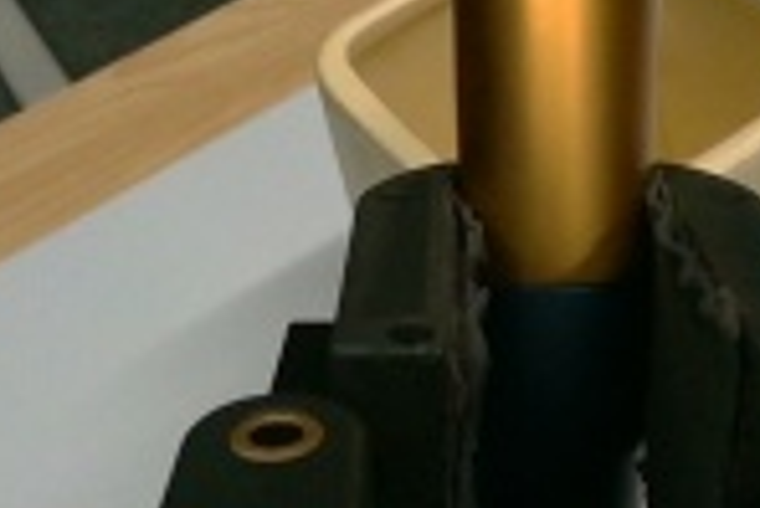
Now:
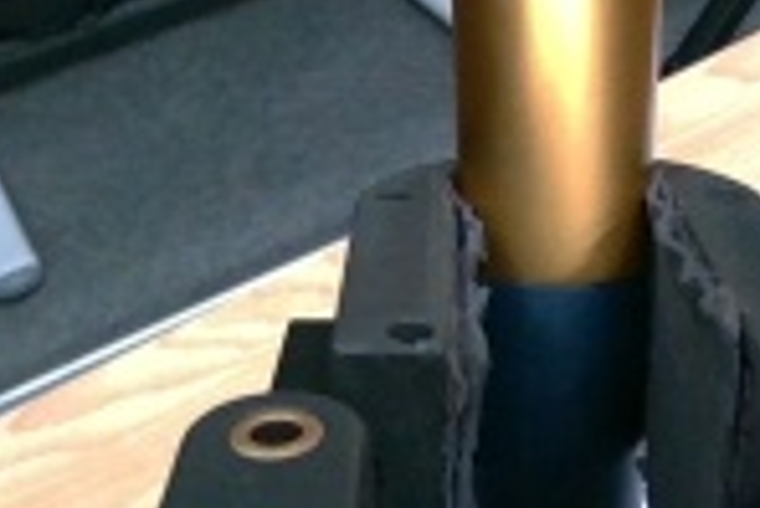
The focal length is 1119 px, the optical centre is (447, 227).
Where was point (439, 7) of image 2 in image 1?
out of view
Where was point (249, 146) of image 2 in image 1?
out of view
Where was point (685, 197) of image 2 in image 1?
on the gripper
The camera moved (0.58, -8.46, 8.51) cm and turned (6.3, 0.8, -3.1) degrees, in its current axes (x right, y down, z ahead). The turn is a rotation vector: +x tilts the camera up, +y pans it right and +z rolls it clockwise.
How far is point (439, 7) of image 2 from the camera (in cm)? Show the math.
Same point in image 1: out of view, so can't triangulate
Depth by eye ≈ 171.0 cm
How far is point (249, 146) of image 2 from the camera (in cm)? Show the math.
Same point in image 1: out of view, so can't triangulate
Depth by eye ≈ 153.5 cm
